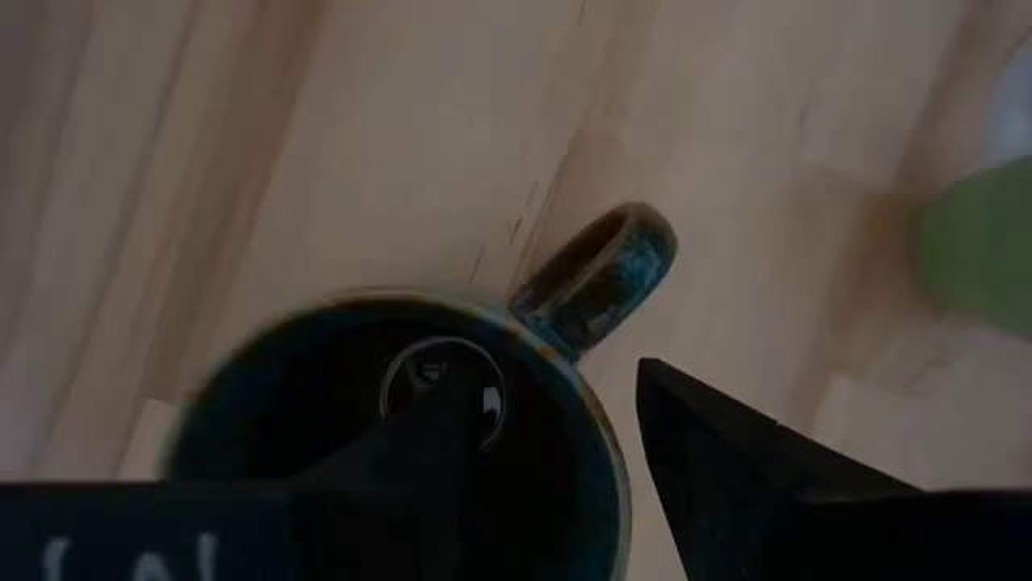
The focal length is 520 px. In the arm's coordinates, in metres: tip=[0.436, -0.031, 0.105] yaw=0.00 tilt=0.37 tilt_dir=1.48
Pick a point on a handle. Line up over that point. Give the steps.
Handle: pixel (586, 309)
Going straight down, the gripper lands at: (536, 346)
Offset right in the picture ≈ 0.004 m
Offset up in the picture ≈ 0.016 m
Picture right, in the arm's axes = (cos(yaw), sin(yaw)) = (cos(0.00), sin(0.00)) = (1.000, 0.000)
Picture up, in the arm's axes = (-sin(yaw), cos(yaw)) = (0.000, 1.000)
Move = offset right * picture right + offset up * picture up = 0.004 * (1.000, 0.000) + 0.016 * (0.000, 1.000) = (0.004, 0.016) m
Target = tip + move = (0.436, -0.031) + (0.004, 0.016) = (0.440, -0.015) m
Distance to move = sqrt(0.004^2 + 0.016^2) = 0.016 m
Lined up before moving (within 0.02 m)? 0.016 < 0.02, so yes
